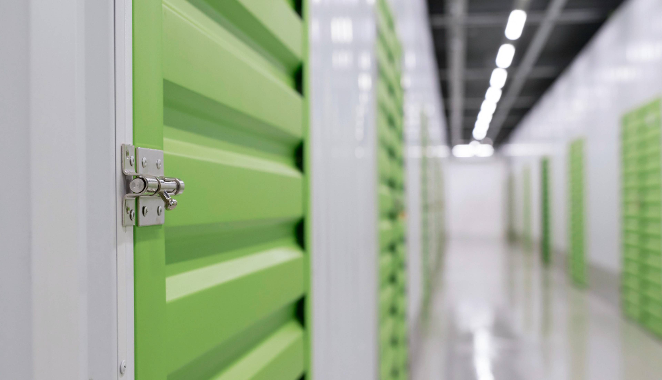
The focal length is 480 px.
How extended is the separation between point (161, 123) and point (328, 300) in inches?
40.9

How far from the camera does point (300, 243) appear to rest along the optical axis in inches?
52.1

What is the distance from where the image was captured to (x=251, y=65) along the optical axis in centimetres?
97

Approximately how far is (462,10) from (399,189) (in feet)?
16.1

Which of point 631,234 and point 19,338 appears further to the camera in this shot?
point 631,234

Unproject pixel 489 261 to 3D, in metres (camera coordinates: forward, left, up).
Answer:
(12.01, -3.99, -1.81)

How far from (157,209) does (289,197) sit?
573 mm

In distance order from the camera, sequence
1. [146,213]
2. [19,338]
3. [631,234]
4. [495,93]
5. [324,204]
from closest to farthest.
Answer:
[19,338], [146,213], [324,204], [631,234], [495,93]

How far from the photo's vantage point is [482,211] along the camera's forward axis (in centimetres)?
2097

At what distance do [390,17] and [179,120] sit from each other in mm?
2414

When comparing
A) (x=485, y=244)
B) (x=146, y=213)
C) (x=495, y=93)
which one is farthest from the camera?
(x=485, y=244)

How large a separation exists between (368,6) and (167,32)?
1.61m

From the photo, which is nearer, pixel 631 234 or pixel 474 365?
pixel 474 365

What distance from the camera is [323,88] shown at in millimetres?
1539

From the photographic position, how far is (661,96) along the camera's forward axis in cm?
519

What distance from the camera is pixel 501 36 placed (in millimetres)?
8203

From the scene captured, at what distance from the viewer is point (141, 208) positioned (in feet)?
1.97

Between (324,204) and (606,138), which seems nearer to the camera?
(324,204)

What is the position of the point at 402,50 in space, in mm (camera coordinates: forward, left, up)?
(3711, -562, 1085)

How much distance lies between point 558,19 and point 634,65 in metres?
1.68

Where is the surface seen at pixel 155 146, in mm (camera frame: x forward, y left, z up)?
(640, 236, 58)

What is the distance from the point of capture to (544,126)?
1216 cm

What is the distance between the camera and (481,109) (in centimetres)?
1399
